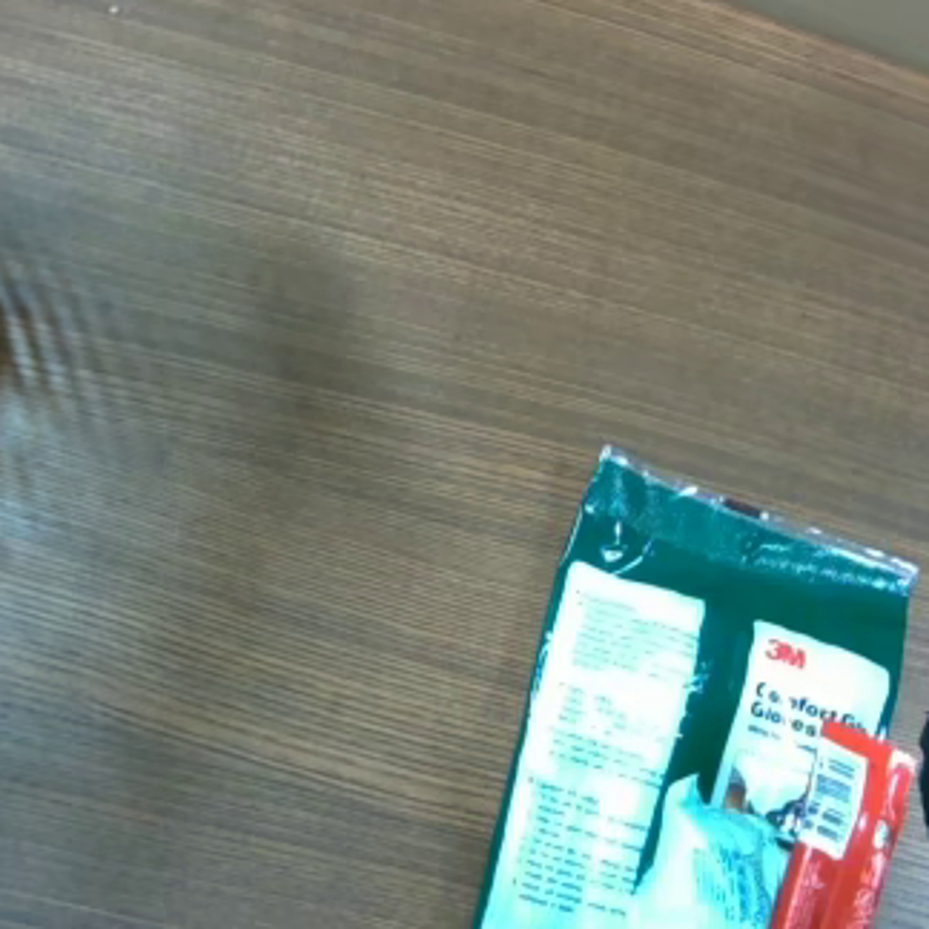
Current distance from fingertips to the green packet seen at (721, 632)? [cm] 27.1
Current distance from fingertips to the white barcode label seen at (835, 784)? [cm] 29.4
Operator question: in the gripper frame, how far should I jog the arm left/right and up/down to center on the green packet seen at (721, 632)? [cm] right 10.4, then down 15.0
